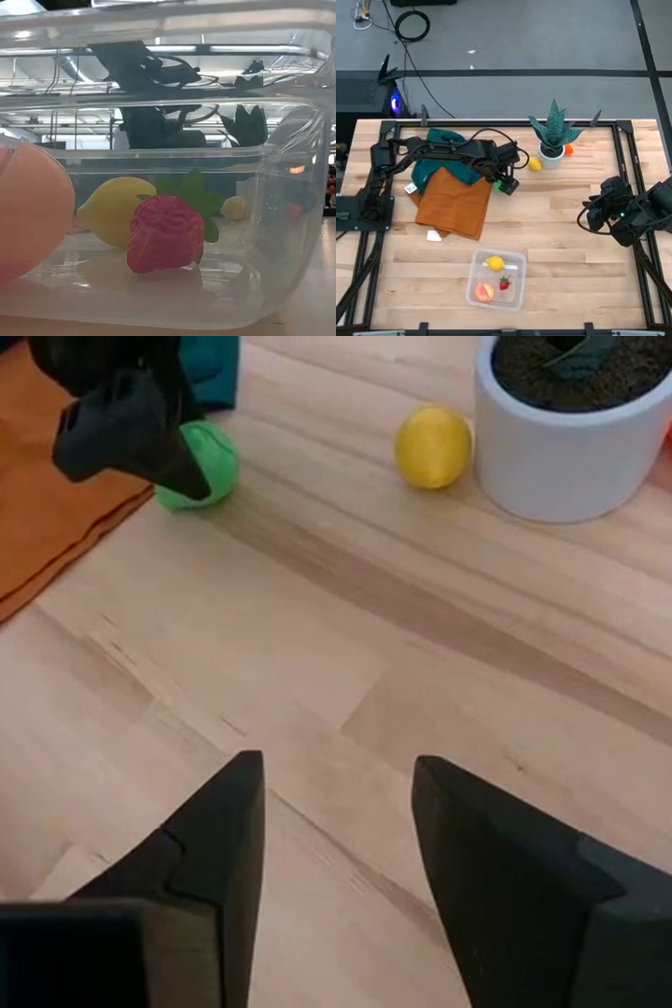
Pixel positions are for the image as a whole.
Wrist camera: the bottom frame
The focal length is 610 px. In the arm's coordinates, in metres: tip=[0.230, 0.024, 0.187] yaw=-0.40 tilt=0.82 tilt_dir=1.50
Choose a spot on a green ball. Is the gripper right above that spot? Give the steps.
Green ball: at (219, 459)
Spot straight below the gripper: (433, 880)
Error right in the image ≈ -0.104 m
Error up in the image ≈ 0.250 m
Image right, in the arm's axes = (cos(yaw), sin(yaw)) = (cos(-0.40), sin(-0.40)) = (0.921, -0.389)
Image up, in the arm's axes = (-sin(yaw), cos(yaw)) = (0.389, 0.921)
Move = error right · image right + error up · image up = -0.104 · (0.921, -0.389) + 0.250 · (0.389, 0.921) = (0.001, 0.271) m
New position = tip + move = (0.230, 0.024) + (0.001, 0.271) = (0.231, 0.295) m
Length of the move = √(0.001² + 0.271²) = 0.271 m
Lined up (within 0.02 m)? 0.271 ≥ 0.02, so no
